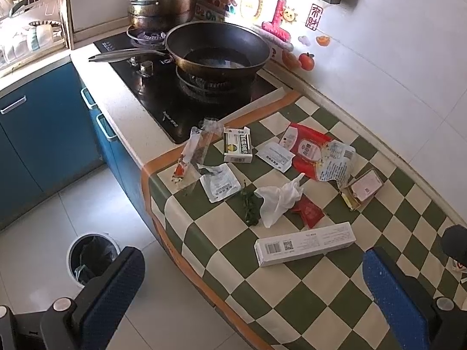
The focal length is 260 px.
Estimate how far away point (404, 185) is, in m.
0.655
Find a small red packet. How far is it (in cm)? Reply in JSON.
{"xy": [309, 212], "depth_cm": 55.1}
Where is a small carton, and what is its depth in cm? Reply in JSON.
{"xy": [237, 146], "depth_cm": 61.1}
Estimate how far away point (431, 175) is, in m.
0.623
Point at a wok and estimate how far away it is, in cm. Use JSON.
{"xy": [217, 51], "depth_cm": 77.0}
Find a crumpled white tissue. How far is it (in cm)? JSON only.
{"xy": [279, 199], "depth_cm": 53.3}
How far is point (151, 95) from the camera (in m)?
0.691
